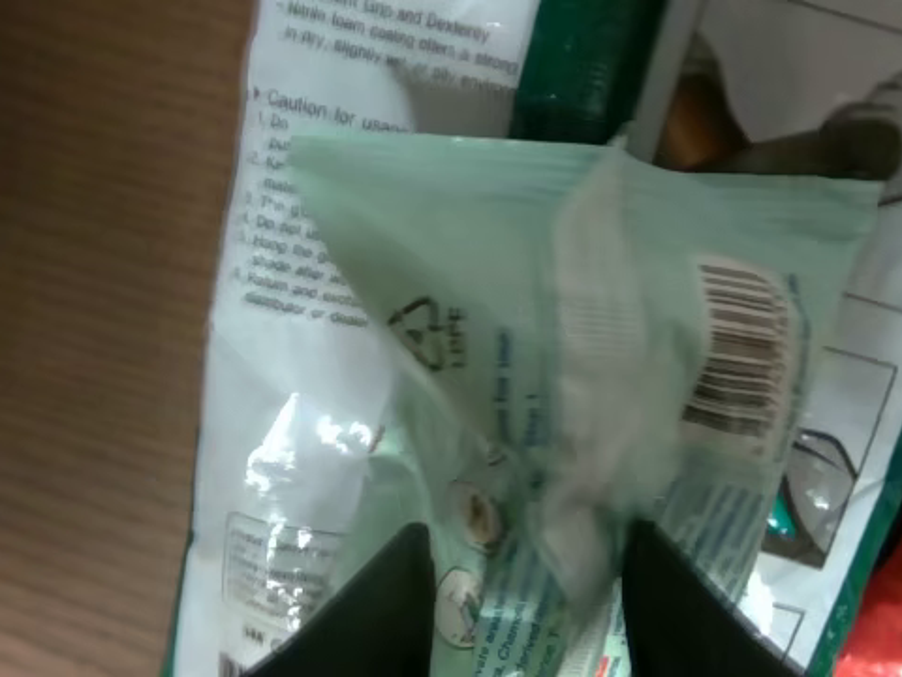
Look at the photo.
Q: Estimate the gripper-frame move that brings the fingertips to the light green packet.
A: 0.8 centimetres to the right, 4.5 centimetres up and 0.3 centimetres forward.
